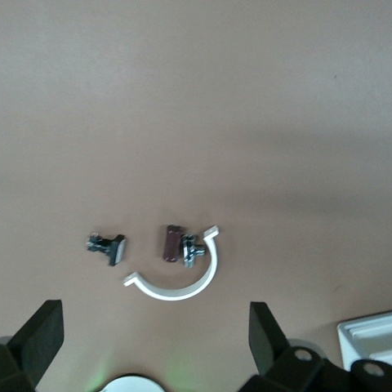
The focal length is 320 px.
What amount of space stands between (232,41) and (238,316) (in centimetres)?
49.5

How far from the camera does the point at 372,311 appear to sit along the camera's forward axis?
2.106 ft

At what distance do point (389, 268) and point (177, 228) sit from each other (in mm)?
409

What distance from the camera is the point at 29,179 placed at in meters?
0.525

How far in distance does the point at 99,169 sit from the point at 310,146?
0.355 m

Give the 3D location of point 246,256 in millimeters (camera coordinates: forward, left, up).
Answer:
(590, -93, -111)

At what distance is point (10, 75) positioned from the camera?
474 millimetres

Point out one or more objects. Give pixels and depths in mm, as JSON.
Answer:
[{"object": "white clip", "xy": [193, 290], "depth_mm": 592}]

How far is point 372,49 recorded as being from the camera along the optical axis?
1.628 ft

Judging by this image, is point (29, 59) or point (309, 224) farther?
point (309, 224)

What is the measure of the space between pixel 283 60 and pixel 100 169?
13.25 inches

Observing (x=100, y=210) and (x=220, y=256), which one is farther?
(x=220, y=256)

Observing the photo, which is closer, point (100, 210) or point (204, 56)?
point (204, 56)

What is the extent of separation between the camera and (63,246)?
0.565 metres

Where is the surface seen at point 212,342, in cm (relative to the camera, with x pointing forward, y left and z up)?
(64.5, -3.2, -29.8)

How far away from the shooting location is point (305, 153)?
53.8 cm

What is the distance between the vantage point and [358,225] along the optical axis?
1.915ft

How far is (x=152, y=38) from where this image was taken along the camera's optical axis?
0.472 metres
